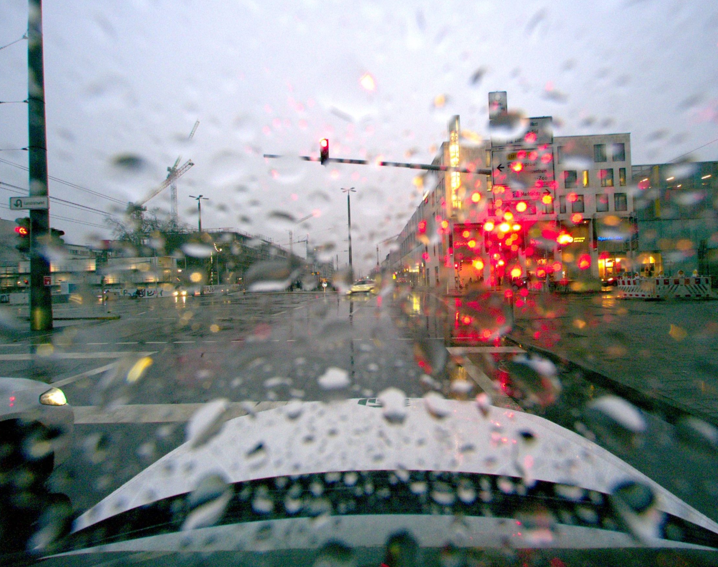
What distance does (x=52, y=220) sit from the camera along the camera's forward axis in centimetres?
1087

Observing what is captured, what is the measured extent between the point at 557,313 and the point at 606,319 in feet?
6.42

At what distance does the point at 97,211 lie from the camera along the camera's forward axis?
11.6 metres

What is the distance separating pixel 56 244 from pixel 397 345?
162ft

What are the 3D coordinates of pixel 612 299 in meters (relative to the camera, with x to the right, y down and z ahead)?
(13.73, 0.83, 16.15)

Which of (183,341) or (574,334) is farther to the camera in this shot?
(183,341)

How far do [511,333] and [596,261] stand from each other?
148 ft

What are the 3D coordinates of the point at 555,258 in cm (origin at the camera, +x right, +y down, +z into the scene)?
(2817, -356, 4302)

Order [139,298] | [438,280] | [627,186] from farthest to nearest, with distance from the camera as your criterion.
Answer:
1. [139,298]
2. [438,280]
3. [627,186]

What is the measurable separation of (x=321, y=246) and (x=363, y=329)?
31276mm

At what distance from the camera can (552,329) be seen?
832cm

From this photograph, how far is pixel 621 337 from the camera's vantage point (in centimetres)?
669

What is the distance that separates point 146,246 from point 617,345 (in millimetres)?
92306

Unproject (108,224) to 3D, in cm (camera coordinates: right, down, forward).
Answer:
(-888, -209, 1189)

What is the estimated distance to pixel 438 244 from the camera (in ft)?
164

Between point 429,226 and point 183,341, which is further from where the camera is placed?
point 429,226

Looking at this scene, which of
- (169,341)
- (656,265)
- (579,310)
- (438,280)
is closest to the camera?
(169,341)

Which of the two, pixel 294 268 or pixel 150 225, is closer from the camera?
pixel 294 268

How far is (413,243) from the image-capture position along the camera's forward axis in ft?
183

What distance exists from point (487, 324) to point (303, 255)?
31996 mm

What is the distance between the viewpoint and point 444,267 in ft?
164

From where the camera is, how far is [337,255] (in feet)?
131

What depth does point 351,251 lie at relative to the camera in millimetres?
46068
